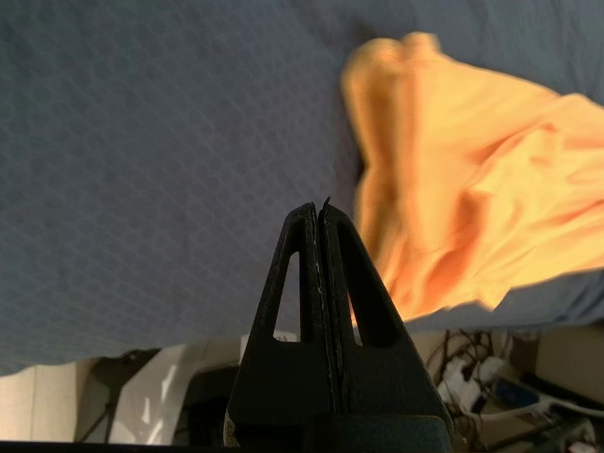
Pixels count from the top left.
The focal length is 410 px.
Query: From the camera's point of view, which is nearer: pixel (472, 17) or pixel (380, 72)?
Result: pixel (380, 72)
Query: From the camera's point of view, which is nearer: pixel (419, 86) or pixel (455, 348)?
Result: pixel (419, 86)
Query: Camera distance of pixel (420, 245)? I need it in mm.
Result: 258
Query: Now find how far pixel (455, 348) is from pixel (380, 72). I need it in mm.
Result: 1296
Query: From where this photo was taken, how far away is pixel (477, 228)? I need it in mm.
Result: 279
Query: depth from camera for pixel (513, 134)
I need it in mm.
Result: 294
Query: Roughly how far is pixel (472, 17) from pixel (513, 134) in the actual scene? I need it in mm.
Result: 89
Query: Estimate, in the real 3D scene, the distance from pixel (420, 245) to pixel (419, 86). I need it in mm.
Result: 94
